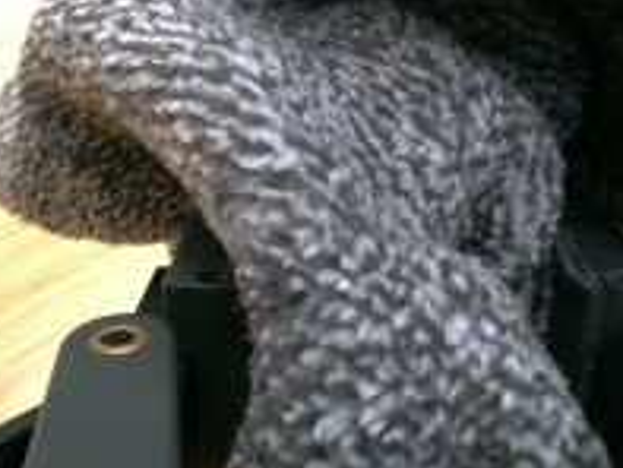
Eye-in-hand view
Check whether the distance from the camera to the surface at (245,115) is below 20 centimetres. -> Yep.
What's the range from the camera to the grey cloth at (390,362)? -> Approx. 7 centimetres.
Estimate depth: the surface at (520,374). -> Approx. 7 centimetres.
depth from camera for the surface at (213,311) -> Approx. 8 centimetres.
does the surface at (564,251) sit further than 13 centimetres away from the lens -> Nope.
